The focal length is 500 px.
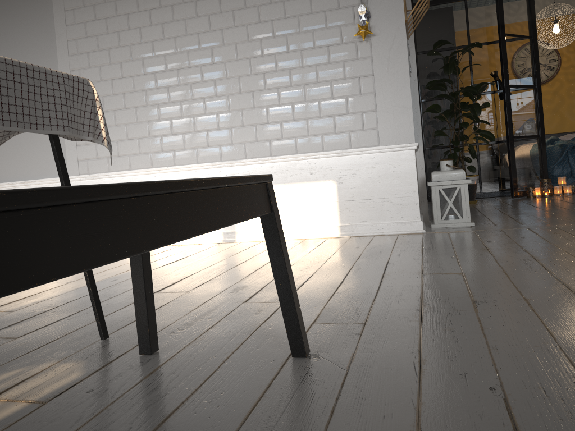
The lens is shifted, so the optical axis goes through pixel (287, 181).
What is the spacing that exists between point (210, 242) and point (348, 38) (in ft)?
5.77

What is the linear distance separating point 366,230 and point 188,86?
1678mm

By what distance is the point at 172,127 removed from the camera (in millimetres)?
3739

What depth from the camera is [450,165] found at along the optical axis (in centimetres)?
349

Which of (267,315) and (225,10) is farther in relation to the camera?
(225,10)

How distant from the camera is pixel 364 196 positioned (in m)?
3.40

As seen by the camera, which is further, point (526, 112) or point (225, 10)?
point (526, 112)

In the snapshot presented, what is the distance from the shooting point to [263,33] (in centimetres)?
353

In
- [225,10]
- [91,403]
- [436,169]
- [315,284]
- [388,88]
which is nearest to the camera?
[91,403]

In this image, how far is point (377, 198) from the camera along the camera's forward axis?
338 cm

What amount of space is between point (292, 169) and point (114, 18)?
72.4 inches

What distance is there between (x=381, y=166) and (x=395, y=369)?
2354 mm

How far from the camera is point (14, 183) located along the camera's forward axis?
163 inches

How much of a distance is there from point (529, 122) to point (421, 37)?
1.58m

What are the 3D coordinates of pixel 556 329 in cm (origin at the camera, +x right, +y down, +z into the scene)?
(69, 38, 128)

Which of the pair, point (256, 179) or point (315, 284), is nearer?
point (256, 179)

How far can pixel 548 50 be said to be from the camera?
7930 millimetres

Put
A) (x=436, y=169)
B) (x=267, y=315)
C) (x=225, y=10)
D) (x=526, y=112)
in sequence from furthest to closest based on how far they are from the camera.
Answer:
1. (x=436, y=169)
2. (x=526, y=112)
3. (x=225, y=10)
4. (x=267, y=315)

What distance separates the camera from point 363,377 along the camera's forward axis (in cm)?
108

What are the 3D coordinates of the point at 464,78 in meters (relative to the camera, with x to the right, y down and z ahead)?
(2.07, -1.21, 5.83)

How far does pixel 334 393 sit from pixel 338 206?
2467 mm

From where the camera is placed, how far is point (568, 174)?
5.92 m

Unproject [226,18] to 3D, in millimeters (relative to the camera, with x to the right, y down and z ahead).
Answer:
(-445, -1179, 3598)
